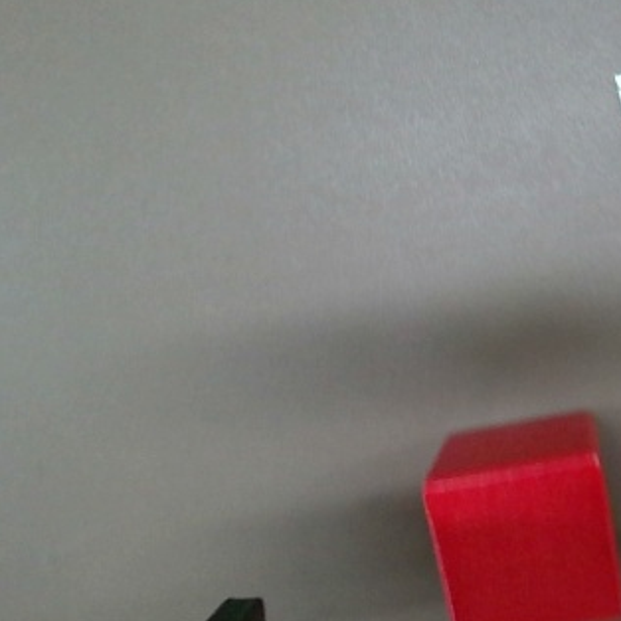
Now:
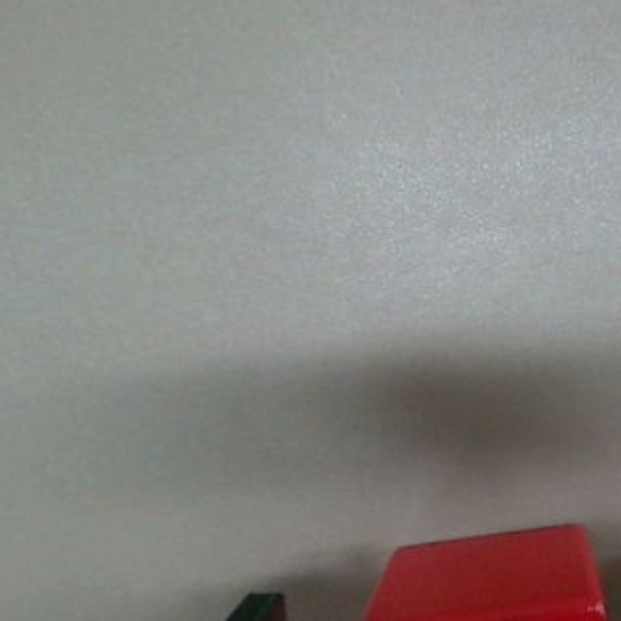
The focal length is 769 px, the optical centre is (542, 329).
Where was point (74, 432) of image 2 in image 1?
[203, 357]
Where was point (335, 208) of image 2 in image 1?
[385, 175]
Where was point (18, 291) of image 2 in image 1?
[153, 254]
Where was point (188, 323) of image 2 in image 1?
[281, 271]
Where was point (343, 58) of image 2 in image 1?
[383, 56]
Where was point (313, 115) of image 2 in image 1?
[363, 103]
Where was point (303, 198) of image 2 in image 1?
[360, 169]
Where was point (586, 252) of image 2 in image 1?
[582, 198]
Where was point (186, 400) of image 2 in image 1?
[284, 329]
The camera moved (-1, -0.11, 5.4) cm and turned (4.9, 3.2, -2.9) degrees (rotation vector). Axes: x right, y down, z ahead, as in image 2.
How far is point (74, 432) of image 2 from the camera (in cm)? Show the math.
Match in image 1: (203, 357)
Lens distortion: small
With the camera's turn undone = (203, 357) rotated by (-4.9, -3.2, 2.9) degrees = (145, 406)
Disparity in x = 145 - 74 = 71 px
Pixels from centre = 145 - 542 = -397 px
Depth = (focal length * move right - pixels from centre * move ahead) / disparity = (769 * (-1) - (-397) * 5.4) / 71 = (-769 - (-2143.8)) / 71 = 1374.8 / 71 = 19.4 cm
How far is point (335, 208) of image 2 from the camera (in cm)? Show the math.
Match in image 1: (385, 175)
Lens distortion: small
With the camera's turn undone = (385, 175) rotated by (-4.9, -3.2, 2.9) degrees = (349, 232)
Disparity in y = 232 - 208 = 24 px
Pixels from centre = 232 - 329 = -97 px
Depth = (focal length * move down - pixels from centre * move ahead) / disparity = (769 * (-0.11) - (-97) * 5.4) / 24 = (-84.59 - (-523.8)) / 24 = 439.21 / 24 = 18.3 cm
